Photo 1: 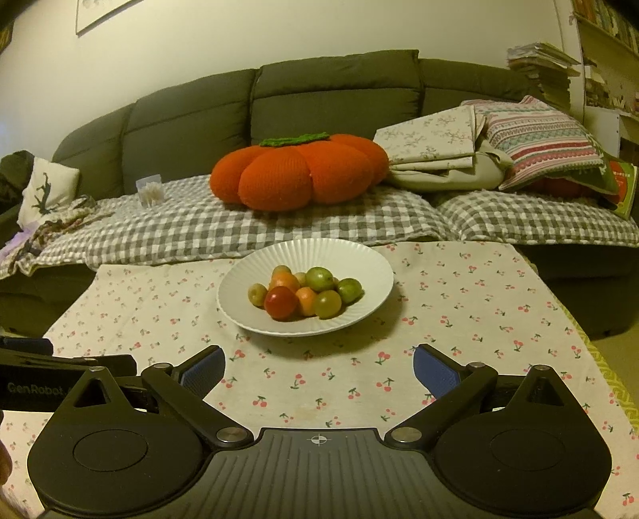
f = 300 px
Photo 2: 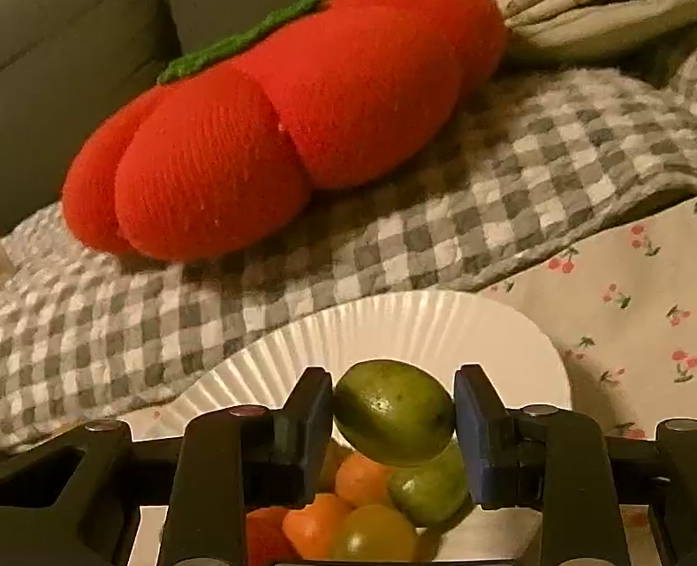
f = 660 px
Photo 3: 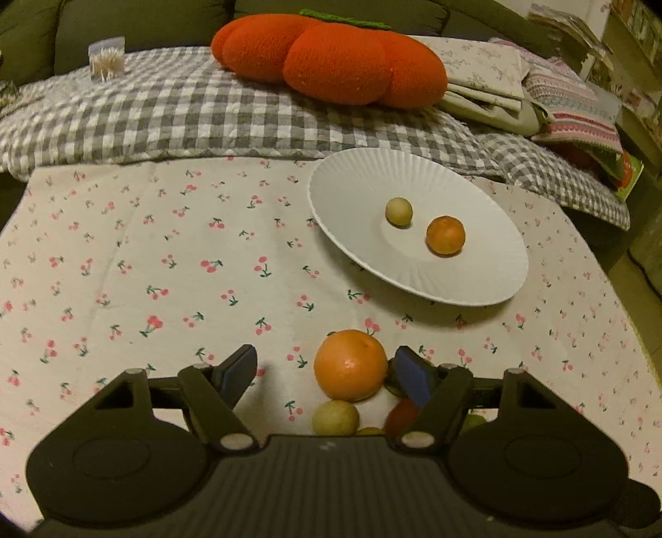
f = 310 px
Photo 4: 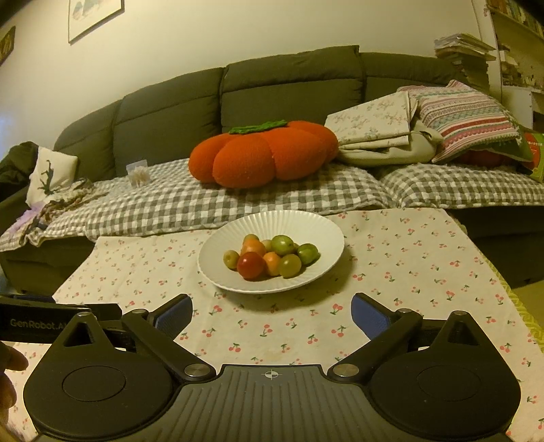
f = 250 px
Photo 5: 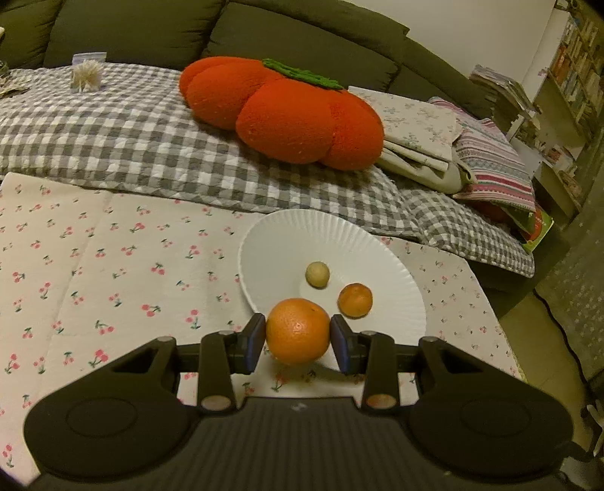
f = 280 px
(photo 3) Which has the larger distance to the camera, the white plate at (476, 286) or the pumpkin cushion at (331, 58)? pumpkin cushion
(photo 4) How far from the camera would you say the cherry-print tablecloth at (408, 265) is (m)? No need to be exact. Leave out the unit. 0.33
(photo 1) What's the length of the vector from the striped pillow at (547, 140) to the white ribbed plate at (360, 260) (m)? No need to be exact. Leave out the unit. 0.54
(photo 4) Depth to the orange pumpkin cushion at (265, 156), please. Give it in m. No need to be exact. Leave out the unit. 0.48
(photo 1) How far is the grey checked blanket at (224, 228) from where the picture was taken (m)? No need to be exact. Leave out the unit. 0.51
